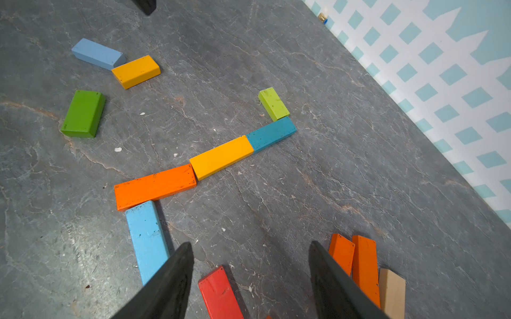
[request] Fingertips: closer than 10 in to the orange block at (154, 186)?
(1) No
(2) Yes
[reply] 2
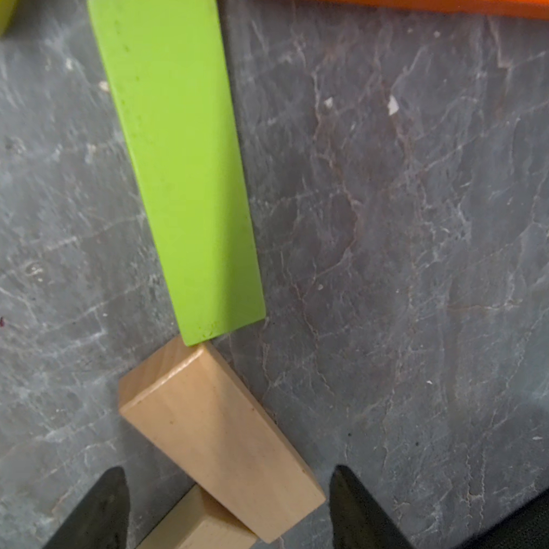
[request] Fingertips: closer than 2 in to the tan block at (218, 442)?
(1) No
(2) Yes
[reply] 2
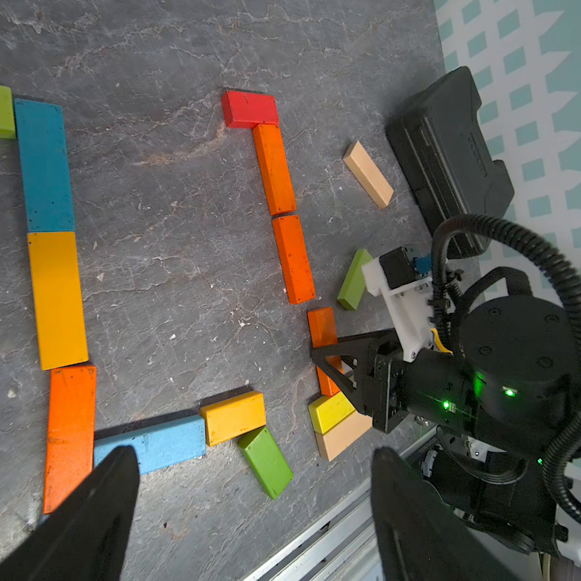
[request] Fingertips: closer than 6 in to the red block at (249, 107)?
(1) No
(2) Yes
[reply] 1
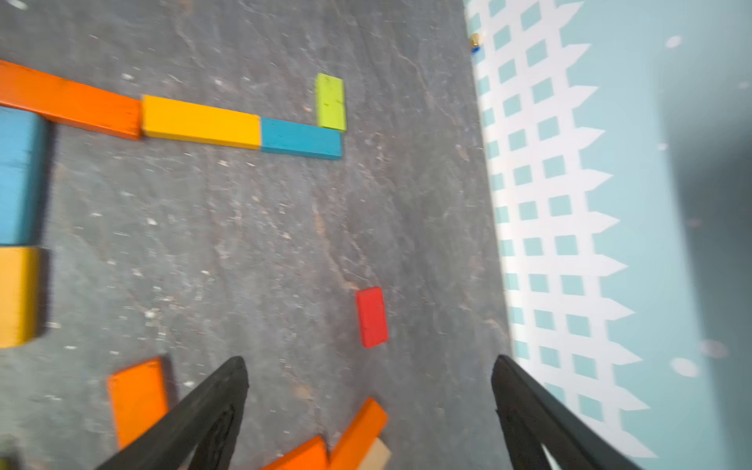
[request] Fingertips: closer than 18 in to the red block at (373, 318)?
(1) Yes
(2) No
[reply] 1
